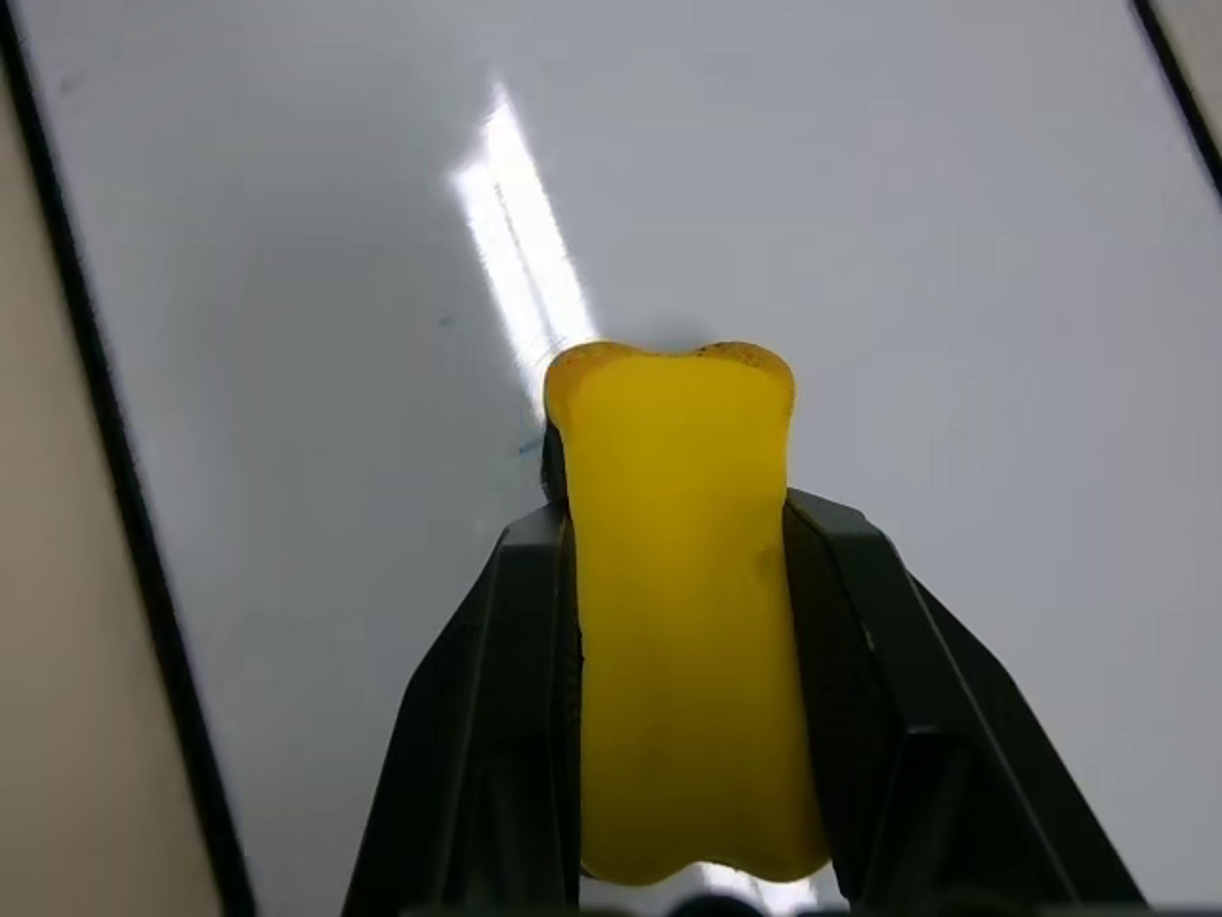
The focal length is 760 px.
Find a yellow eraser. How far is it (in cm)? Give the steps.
Location: (680, 631)
Endpoints: (666, 353), (703, 859)
Span in pixels = sqrt((703 - 666)**2 + (859 - 353)**2) = 507 px
True span ~ 5.9 cm
Distance = focal length * true span / span in pixels = 760 * 5.9 / 507 = 8.8 cm
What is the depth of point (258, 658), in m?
0.100
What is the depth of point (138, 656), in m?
0.099
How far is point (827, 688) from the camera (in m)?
0.075
